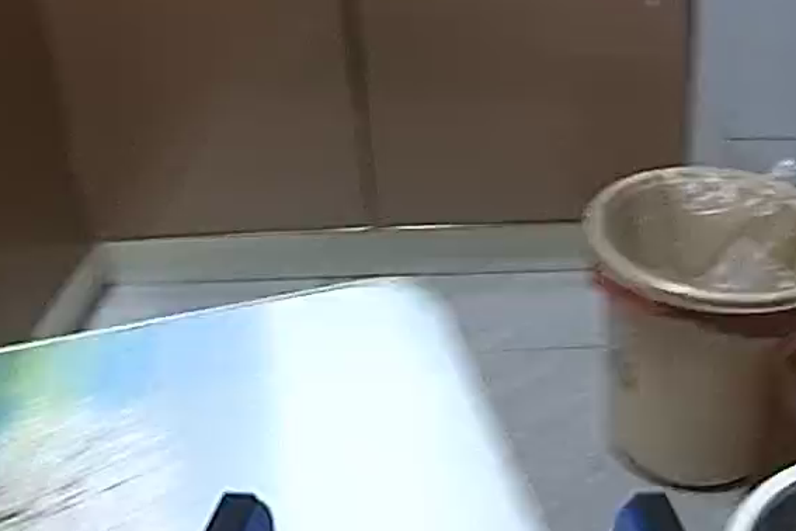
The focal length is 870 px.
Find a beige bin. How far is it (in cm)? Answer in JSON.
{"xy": [711, 261], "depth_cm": 92.9}
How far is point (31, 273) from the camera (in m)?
1.10
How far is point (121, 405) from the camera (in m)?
0.39
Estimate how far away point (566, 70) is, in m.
1.14
